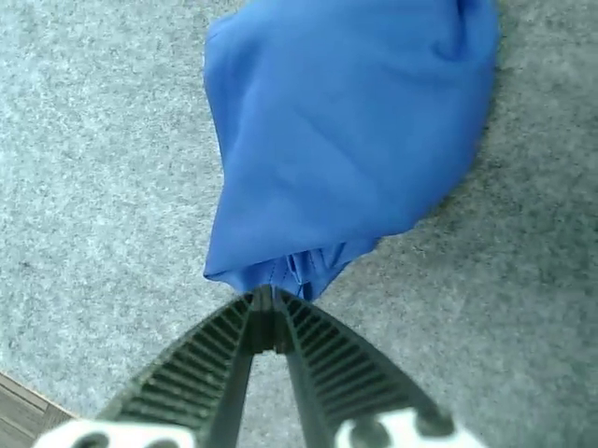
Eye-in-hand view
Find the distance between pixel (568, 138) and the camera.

21.7 cm from the camera.

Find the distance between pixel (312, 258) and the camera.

22.4 cm from the camera.

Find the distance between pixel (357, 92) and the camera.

17.8 cm from the camera.

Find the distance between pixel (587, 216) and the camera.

21.5 cm from the camera.

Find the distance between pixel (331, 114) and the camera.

18.3 cm from the camera.

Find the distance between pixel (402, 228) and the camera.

19.2 cm from the camera.

